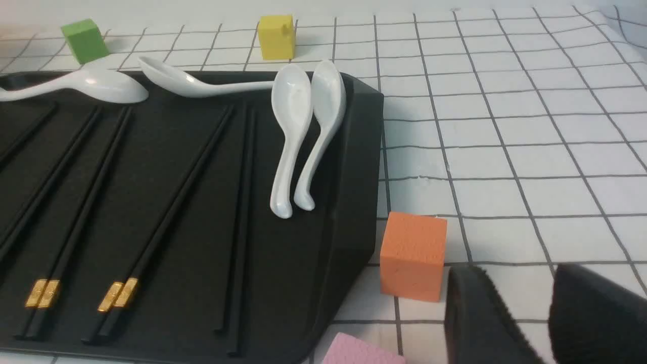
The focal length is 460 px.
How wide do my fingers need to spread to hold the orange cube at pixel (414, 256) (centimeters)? 3.6
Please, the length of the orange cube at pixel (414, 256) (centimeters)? 5.1
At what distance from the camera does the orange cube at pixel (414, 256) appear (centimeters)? 25.9
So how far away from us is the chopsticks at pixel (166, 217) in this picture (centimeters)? 34.7
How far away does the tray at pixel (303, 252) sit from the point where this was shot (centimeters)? 31.3
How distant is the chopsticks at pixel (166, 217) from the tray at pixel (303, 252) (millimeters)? 113
